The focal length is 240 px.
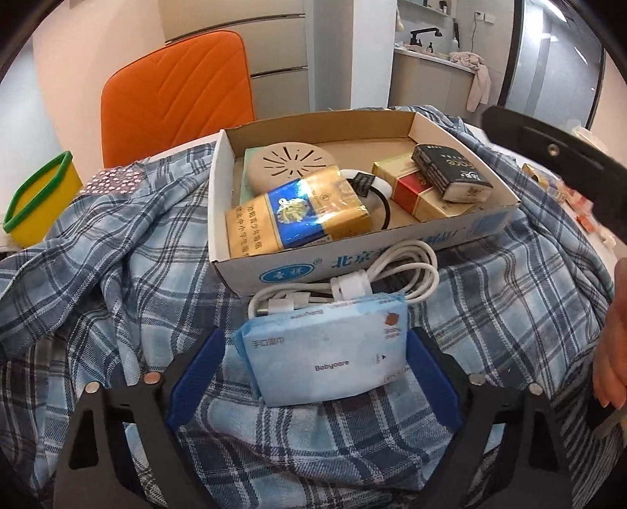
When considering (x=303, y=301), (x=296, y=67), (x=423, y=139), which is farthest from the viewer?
(x=296, y=67)

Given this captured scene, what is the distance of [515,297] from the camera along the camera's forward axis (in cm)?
13.7

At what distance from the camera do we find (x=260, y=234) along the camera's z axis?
0.14 meters

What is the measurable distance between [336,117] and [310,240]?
0.606 feet

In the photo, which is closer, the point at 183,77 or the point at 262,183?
the point at 262,183

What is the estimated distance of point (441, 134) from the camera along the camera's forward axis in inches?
8.63

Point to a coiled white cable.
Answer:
(352, 282)

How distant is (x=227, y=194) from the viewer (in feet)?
0.60

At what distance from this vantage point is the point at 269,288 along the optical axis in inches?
5.52

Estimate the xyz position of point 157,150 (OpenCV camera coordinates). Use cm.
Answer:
(-30.2, -21.6, 36.4)

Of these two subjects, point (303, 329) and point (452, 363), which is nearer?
point (452, 363)

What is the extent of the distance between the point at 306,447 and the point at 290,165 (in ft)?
0.66

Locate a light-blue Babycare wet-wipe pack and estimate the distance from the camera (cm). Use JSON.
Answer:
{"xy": [325, 354], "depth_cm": 9.8}

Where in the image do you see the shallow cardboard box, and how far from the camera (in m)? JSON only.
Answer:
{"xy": [352, 256], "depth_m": 0.139}

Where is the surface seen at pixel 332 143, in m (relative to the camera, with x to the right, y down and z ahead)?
(0.024, -0.137, 0.256)

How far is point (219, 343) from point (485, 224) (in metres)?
0.20

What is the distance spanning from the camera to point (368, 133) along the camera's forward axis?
0.26 metres

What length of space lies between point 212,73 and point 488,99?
71.34 inches

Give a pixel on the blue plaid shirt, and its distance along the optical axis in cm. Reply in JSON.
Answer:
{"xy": [117, 274], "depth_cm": 13.8}

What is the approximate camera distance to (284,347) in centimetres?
9.8

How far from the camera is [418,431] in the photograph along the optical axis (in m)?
0.10
